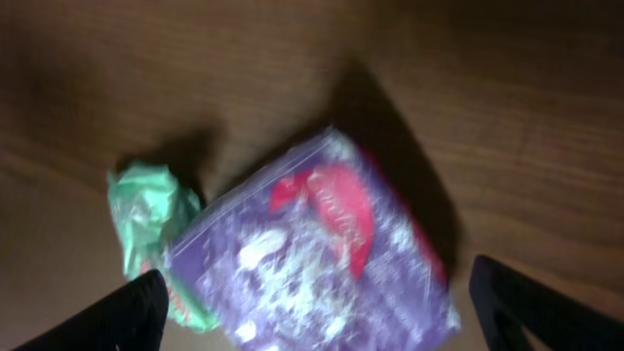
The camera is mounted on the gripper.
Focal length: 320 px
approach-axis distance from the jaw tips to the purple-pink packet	4.7 cm
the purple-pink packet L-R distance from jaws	left by 0.2 cm
